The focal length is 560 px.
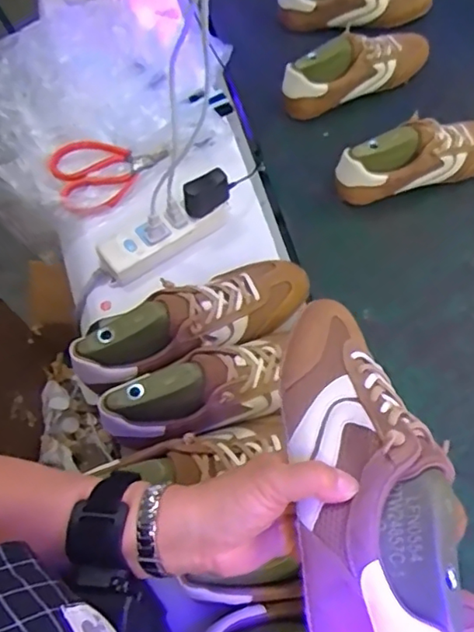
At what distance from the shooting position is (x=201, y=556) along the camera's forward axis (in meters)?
0.35

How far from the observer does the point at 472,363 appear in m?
0.67

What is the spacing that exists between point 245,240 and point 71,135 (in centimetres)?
27.6

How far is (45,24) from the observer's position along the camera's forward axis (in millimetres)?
781

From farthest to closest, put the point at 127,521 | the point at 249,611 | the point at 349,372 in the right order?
the point at 249,611
the point at 349,372
the point at 127,521

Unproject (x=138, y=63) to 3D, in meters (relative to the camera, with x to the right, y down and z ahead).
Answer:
(-0.135, -0.355, 0.817)

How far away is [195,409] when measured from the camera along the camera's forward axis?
557mm

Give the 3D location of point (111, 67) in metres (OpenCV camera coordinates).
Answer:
(-0.169, -0.341, 0.803)

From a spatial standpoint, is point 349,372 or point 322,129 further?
point 322,129

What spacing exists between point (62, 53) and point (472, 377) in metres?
0.68

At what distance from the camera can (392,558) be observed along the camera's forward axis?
0.32 metres

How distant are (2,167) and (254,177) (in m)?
0.33

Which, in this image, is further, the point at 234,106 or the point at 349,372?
the point at 234,106

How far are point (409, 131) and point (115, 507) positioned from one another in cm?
60.7

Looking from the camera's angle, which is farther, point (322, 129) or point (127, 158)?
point (322, 129)

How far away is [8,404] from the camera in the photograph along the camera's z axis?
4.107ft

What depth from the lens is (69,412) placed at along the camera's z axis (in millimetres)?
1418

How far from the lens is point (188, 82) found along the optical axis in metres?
0.80

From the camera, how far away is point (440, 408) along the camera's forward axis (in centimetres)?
64.2

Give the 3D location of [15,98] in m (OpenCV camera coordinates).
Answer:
(-0.282, -0.281, 0.770)

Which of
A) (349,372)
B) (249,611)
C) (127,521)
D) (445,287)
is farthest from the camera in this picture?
(445,287)

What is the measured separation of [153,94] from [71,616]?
2.376ft

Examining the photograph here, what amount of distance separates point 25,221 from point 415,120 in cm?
54.7
